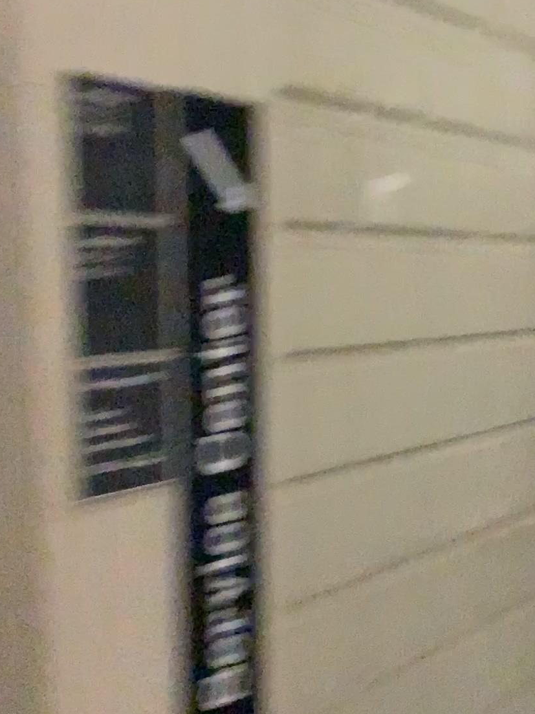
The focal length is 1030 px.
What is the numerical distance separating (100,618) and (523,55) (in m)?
2.08

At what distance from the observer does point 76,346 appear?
158 cm

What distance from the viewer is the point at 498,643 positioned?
2.99 m

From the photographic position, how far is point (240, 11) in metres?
1.82

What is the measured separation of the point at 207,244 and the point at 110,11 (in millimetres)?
401

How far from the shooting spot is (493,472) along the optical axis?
2.91 meters

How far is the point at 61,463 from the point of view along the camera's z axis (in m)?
1.57

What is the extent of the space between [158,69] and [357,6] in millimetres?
827

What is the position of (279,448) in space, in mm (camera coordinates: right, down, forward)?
(27, 192, 2167)

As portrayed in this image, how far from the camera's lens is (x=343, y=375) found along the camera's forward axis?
2.35m

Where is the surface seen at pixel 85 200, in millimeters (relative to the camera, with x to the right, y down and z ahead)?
(-274, -236, 1583)

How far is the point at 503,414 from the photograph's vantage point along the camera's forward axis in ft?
9.65

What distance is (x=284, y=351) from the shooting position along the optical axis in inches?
85.7

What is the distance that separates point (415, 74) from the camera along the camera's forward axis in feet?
8.32

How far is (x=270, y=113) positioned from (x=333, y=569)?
104cm

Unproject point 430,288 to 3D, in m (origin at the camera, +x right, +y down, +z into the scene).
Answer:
(0.42, -0.17, 2.62)
